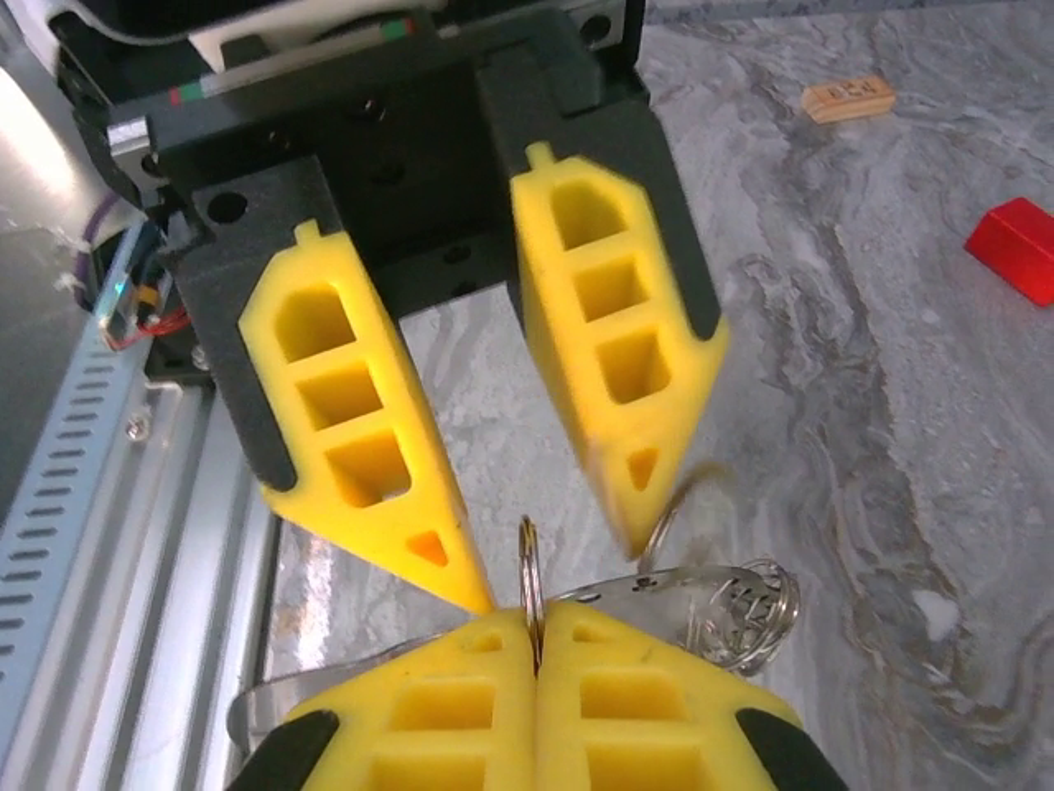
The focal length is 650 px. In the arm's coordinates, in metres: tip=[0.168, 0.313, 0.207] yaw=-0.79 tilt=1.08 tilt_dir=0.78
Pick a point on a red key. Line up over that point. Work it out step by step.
Red key: pixel (1012, 239)
Spot straight below the gripper: (531, 784)
Gap right in the image ≈ 0.287 m
Gap up in the image ≈ 0.268 m
Image right, in the arm's axes = (cos(yaw), sin(yaw)) = (cos(-0.79), sin(-0.79)) = (0.704, -0.710)
Image up, in the arm's axes = (-sin(yaw), cos(yaw)) = (0.710, 0.704)
Move = gap right × image right + gap up × image up = 0.287 × (0.704, -0.710) + 0.268 × (0.710, 0.704) = (0.392, -0.015) m
Goal = tip + move = (0.168, 0.313) + (0.392, -0.015) = (0.560, 0.298) m
Distance to move = √(0.392² + (-0.015)²) = 0.392 m
Lined up to begin with (within 0.02 m)? 0.392 ≥ 0.02, so no
